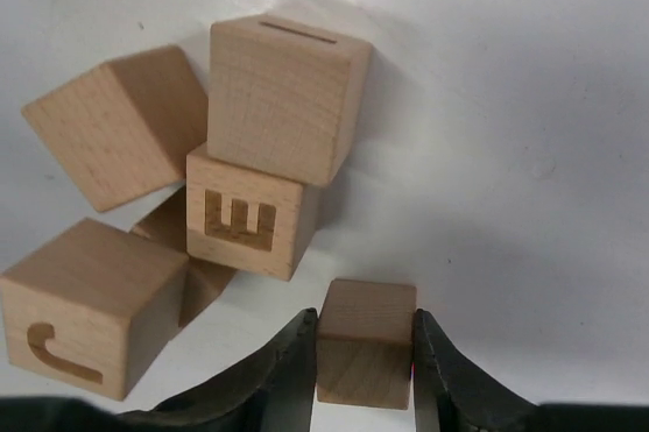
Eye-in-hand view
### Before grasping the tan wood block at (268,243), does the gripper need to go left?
yes

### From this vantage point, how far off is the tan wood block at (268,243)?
12.1 cm

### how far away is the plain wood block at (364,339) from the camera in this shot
13.4 cm

